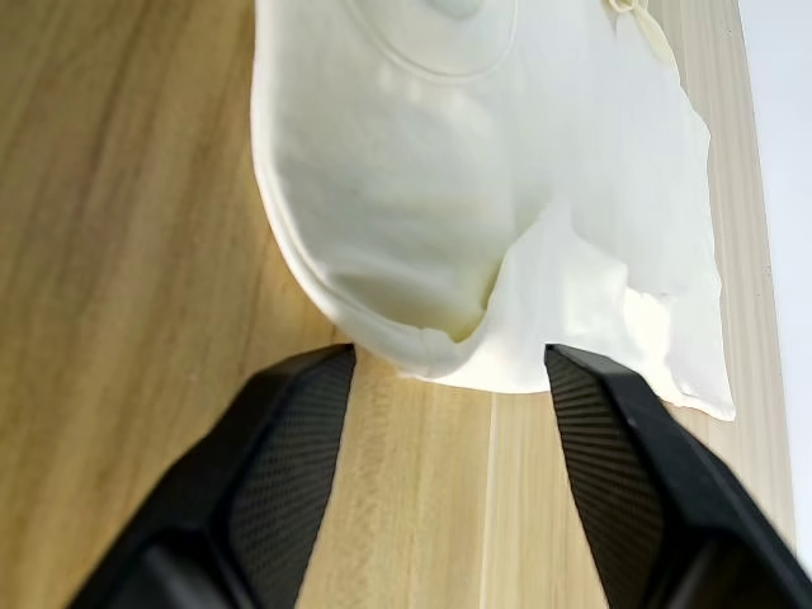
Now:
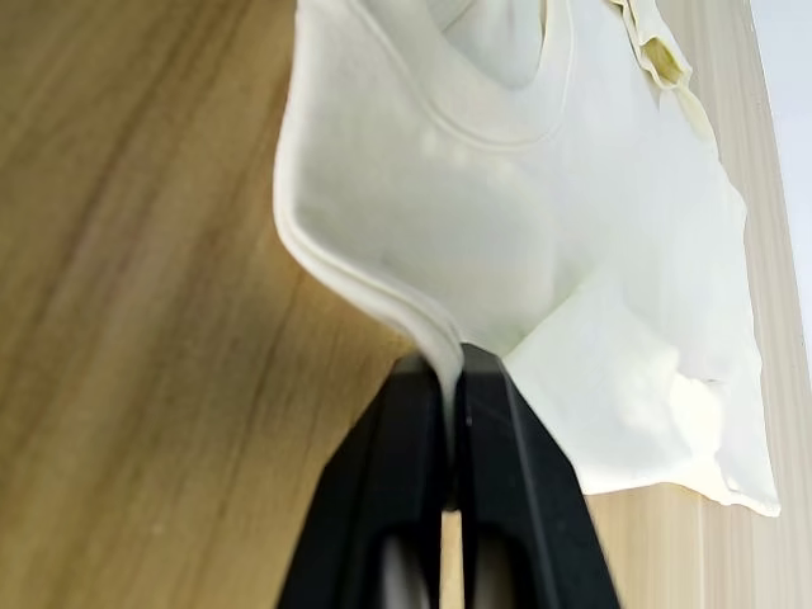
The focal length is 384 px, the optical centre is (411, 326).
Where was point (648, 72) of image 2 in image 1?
[604, 0]
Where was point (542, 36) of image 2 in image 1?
out of view
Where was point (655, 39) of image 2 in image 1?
out of view
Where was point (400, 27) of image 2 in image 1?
out of view
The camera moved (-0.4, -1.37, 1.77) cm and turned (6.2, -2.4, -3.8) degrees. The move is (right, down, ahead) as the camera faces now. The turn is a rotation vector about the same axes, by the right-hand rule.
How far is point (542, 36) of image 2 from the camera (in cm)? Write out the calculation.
Same point in image 1: out of view, so can't triangulate
Depth by eye ≈ 17.7 cm
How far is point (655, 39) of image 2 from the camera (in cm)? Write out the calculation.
Same point in image 1: out of view, so can't triangulate
Depth by eye ≈ 26.6 cm
